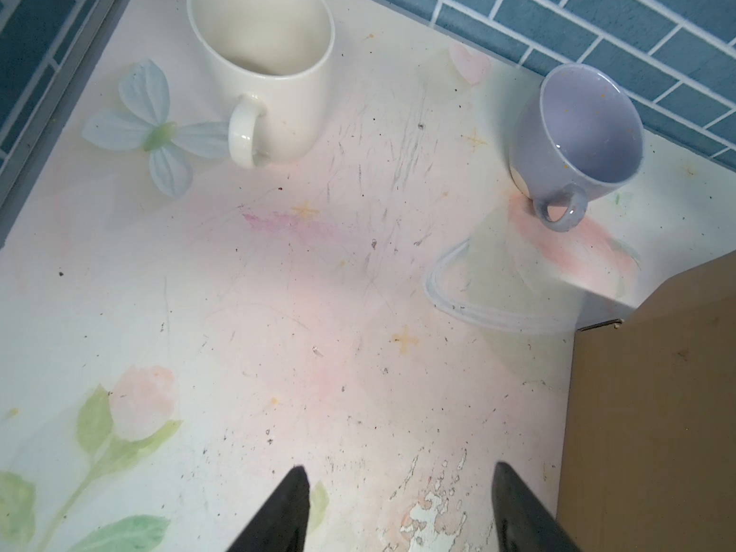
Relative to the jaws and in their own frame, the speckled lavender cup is 20.2cm to the right, 7.6cm up and 31.7cm forward.
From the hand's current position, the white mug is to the left.
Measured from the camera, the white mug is 23.0cm away.
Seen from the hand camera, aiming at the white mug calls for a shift up.
